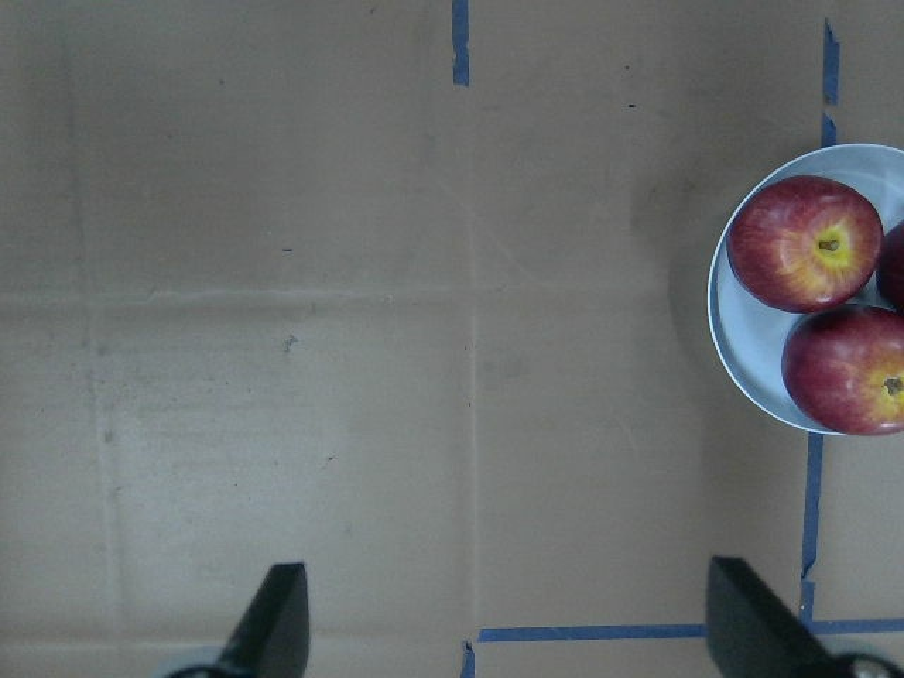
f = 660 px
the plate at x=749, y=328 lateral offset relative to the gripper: Right by 18 cm.
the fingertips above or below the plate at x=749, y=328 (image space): Below.
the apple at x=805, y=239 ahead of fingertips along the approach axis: 21 cm.
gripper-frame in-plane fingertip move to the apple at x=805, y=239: Right by 18 cm / up by 9 cm.
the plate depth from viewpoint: 42 cm.
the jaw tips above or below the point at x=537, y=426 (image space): Below.
